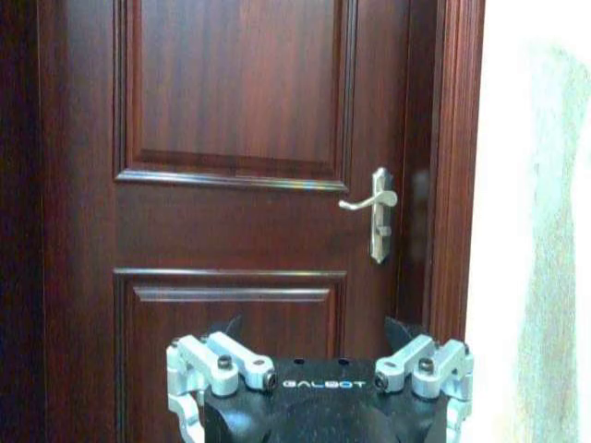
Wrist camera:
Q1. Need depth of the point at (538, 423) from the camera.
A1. 0.62 metres.

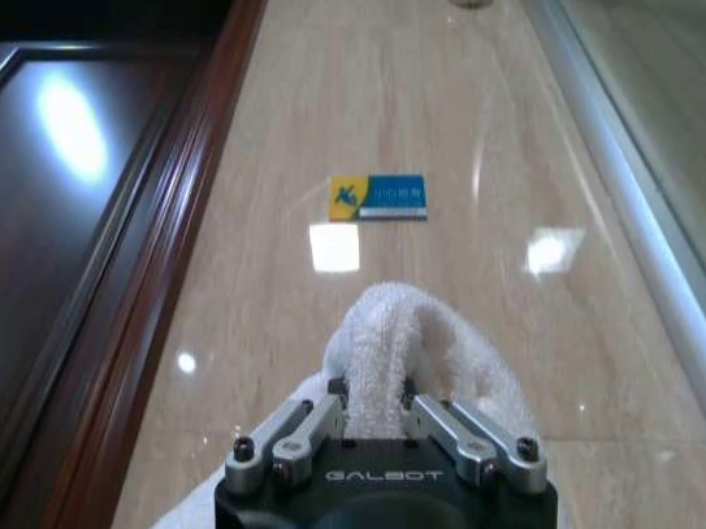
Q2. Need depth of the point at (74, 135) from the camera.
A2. 0.82 metres.

